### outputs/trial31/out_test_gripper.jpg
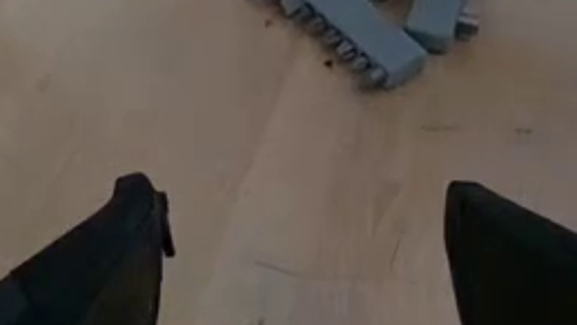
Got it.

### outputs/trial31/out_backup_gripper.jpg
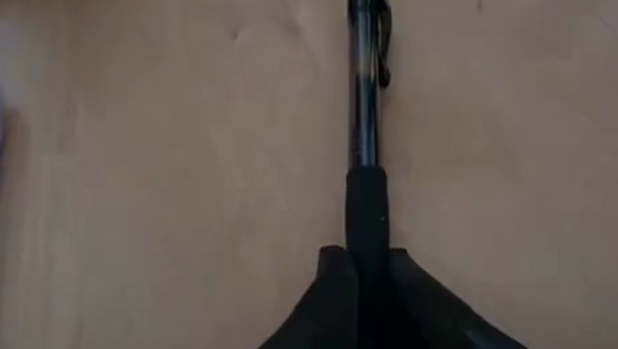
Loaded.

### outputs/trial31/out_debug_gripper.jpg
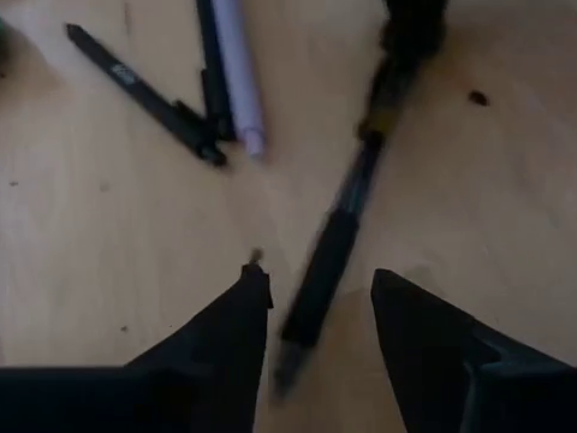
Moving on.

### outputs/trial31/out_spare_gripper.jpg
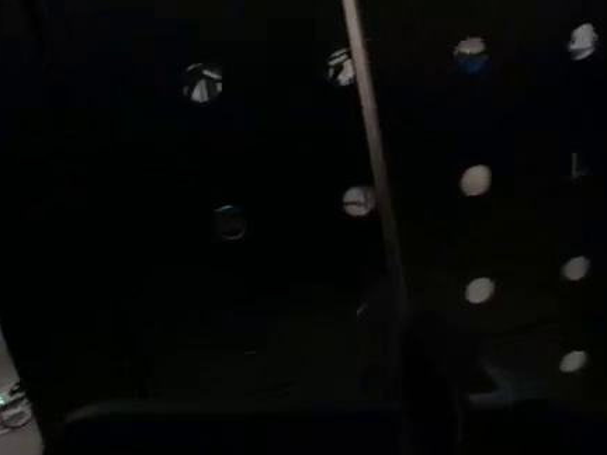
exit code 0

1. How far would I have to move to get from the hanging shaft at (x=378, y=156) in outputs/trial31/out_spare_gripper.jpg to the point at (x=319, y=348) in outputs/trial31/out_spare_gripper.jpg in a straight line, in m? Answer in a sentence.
I get 0.05 metres.
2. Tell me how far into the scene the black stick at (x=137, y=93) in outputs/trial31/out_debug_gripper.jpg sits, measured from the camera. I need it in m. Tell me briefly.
Maybe 0.18 metres.
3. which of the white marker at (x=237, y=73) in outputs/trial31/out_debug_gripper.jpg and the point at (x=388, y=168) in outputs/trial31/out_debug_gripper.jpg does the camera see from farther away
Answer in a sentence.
My answer is the white marker at (x=237, y=73) in outputs/trial31/out_debug_gripper.jpg.
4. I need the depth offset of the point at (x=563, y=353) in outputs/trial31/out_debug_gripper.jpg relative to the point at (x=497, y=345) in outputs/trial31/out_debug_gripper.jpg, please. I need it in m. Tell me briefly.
Looks like 0.04 metres.
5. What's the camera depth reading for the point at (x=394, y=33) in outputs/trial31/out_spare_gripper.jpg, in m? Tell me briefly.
About 0.10 metres from the camera.
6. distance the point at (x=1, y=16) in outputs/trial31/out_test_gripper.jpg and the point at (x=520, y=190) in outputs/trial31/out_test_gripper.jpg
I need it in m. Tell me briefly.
About 0.21 metres, straight-line.
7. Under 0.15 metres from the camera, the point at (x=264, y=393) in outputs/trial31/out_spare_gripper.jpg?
Yes
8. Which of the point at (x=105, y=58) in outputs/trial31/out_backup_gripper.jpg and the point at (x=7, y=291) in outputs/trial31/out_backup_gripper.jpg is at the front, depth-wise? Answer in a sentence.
The point at (x=7, y=291) in outputs/trial31/out_backup_gripper.jpg sits closer.
